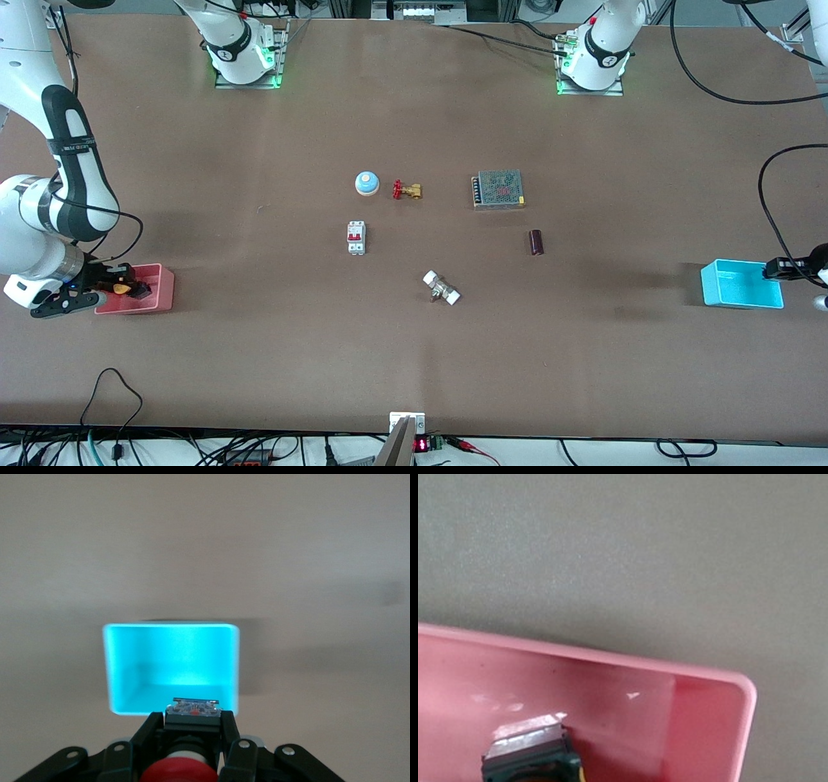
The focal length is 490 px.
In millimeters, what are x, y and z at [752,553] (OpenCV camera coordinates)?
(56, -32, 221)

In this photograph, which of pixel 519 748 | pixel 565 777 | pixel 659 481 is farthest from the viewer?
pixel 659 481

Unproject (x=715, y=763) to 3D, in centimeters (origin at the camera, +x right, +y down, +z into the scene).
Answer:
(3.1, 4.6, 16.6)

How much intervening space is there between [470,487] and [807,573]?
15.1 centimetres

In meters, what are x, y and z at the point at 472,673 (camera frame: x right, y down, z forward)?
(-0.065, 0.020, 0.207)

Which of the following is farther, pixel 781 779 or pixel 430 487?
pixel 781 779

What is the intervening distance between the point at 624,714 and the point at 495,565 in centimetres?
8.6

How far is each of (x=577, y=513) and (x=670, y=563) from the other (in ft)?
0.149

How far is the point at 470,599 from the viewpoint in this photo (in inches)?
8.18

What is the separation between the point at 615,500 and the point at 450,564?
0.076m

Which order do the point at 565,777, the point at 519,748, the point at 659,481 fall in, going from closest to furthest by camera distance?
the point at 565,777
the point at 519,748
the point at 659,481

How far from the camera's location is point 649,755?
0.219 meters

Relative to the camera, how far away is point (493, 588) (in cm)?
20.9

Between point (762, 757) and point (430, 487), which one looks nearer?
point (430, 487)

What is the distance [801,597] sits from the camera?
0.224m

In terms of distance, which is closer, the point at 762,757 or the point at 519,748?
the point at 519,748

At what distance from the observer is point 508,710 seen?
210 mm

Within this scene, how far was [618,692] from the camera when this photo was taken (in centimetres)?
21.6

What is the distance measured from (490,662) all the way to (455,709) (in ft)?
0.086

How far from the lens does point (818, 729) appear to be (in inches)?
9.00

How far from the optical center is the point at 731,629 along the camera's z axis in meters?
0.221

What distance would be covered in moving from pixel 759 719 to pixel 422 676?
15.1 centimetres

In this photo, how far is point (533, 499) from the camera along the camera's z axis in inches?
8.23
